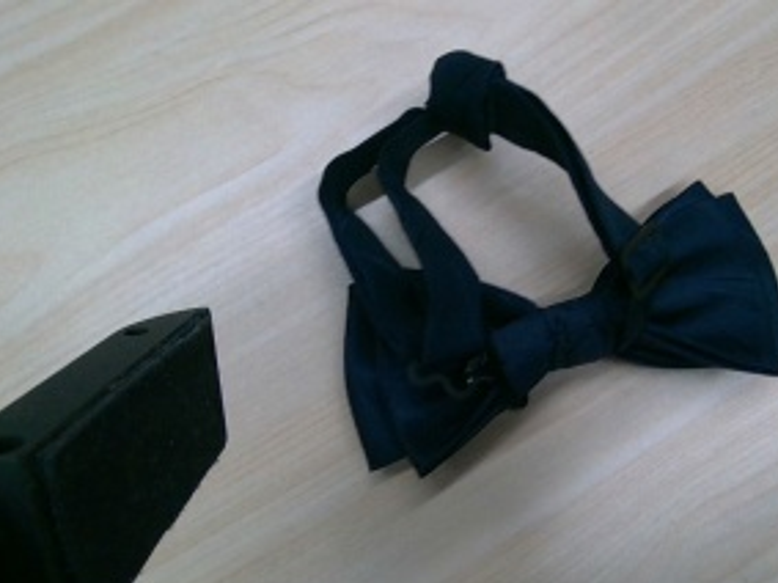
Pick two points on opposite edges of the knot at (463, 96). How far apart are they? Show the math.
True size ~ 1.9 cm
Opposite edges: (454, 134), (473, 56)
Size in the image = sqrt((473 - 454)**2 + (134 - 56)**2) = 80 px
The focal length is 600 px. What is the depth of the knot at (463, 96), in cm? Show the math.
Depth = focal length * true size / size in the image = 600 * 1.9 / 80 = 14.2 cm
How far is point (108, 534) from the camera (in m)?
0.067
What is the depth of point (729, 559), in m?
0.157
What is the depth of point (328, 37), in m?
0.173
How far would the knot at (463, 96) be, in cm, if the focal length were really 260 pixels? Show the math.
Depth = focal length * true size / size in the image = 260 * 1.9 / 80 = 6.2 cm
